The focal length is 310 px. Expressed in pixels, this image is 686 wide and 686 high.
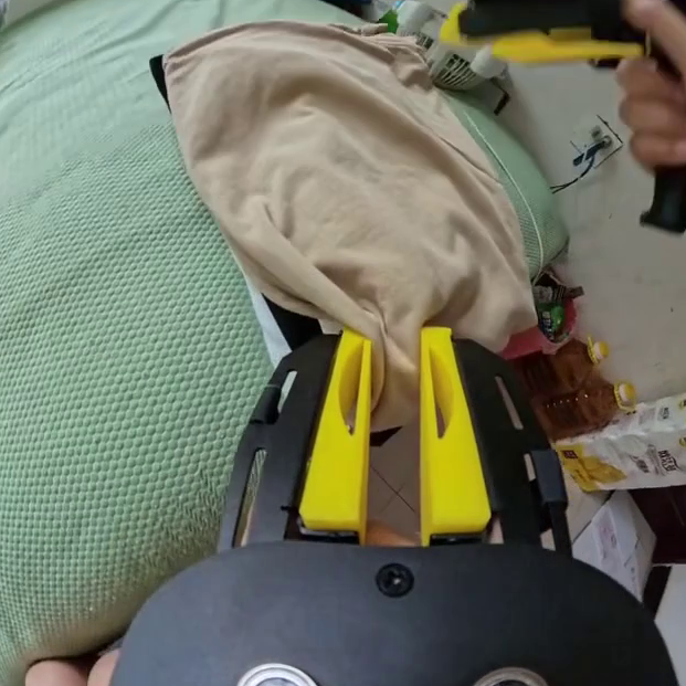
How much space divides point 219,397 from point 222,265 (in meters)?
0.112

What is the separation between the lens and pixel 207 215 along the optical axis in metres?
0.270

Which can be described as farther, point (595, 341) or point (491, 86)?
point (595, 341)

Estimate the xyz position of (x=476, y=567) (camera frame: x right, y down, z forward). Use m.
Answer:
(0.023, 0.042, 0.044)

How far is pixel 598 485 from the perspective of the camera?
887 millimetres

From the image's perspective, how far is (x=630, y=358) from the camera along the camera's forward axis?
0.726m

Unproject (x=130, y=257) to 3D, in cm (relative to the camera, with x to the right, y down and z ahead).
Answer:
(-18.6, -7.1, 23.3)

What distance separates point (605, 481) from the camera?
0.846 meters

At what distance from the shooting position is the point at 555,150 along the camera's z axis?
626 mm

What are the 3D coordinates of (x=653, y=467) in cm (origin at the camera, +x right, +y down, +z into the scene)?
(100.9, 43.2, 63.6)

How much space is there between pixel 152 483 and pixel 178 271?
0.166 metres

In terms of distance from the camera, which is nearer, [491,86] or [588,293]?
[491,86]

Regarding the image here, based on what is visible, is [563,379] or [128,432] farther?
[563,379]

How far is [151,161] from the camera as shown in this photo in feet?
0.870

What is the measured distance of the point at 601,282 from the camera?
0.709m

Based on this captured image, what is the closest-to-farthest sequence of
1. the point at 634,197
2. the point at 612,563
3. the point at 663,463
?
the point at 634,197 → the point at 663,463 → the point at 612,563

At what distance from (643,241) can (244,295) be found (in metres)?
0.965

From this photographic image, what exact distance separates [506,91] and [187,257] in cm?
94.1

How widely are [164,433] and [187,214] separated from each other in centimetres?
19.2

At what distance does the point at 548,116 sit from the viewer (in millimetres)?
583

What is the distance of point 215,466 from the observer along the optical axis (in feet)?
0.696

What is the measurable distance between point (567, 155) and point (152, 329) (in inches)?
38.59

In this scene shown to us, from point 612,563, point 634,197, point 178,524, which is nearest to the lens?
point 178,524
